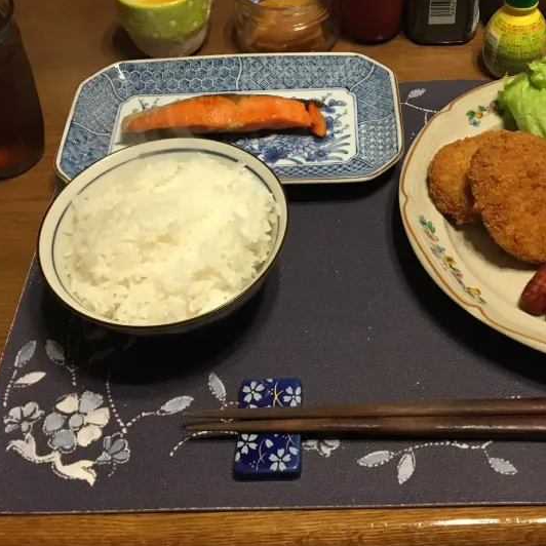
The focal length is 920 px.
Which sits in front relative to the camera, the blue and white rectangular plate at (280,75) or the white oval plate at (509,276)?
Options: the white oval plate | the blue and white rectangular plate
the white oval plate

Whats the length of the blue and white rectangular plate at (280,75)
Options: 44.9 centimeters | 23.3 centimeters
23.3 centimeters

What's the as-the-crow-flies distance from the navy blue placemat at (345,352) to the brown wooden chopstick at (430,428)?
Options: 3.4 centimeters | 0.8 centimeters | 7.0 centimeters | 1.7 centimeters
7.0 centimeters

